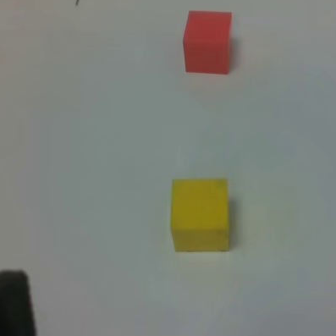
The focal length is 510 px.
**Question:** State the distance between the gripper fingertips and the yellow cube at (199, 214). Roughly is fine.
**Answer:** 0.23 m.

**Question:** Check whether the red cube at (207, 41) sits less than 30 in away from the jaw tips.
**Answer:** Yes.

